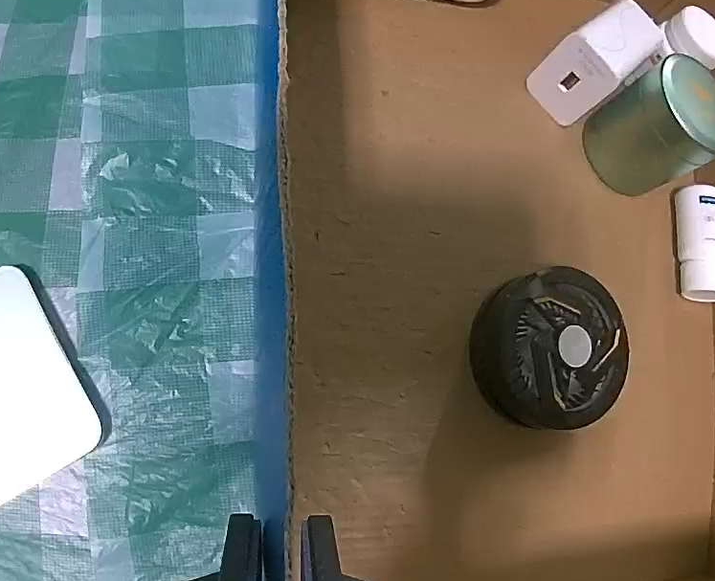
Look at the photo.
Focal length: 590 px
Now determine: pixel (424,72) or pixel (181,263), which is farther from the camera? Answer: pixel (424,72)
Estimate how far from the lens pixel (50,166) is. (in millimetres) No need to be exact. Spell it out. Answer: one hundred ninety-seven millimetres
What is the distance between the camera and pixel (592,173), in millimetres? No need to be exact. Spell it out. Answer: two hundred forty-nine millimetres
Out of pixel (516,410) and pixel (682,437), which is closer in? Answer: pixel (516,410)
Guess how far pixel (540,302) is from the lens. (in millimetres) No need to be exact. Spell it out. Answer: two hundred millimetres
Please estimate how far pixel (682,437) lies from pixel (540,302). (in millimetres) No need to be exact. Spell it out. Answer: one hundred fourteen millimetres
